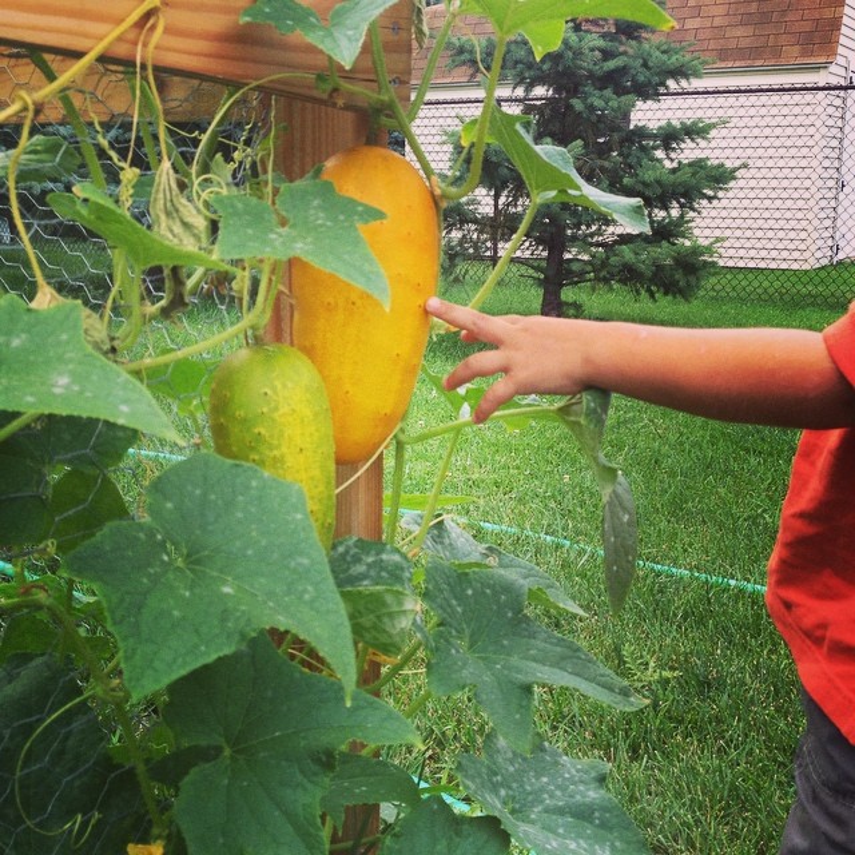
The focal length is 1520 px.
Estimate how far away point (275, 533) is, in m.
0.881
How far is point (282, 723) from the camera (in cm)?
97.4
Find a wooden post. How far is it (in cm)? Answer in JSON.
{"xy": [362, 482], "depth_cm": 131.9}
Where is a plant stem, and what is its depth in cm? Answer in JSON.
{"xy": [119, 712], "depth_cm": 105.4}
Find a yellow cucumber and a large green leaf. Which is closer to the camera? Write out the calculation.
Yellow cucumber: pixel (356, 317), depth ≈ 108.3 cm
Large green leaf: pixel (213, 573), depth ≈ 88.6 cm
Comparison: 88.6 < 108.3
Answer: large green leaf
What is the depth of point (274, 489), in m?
0.899
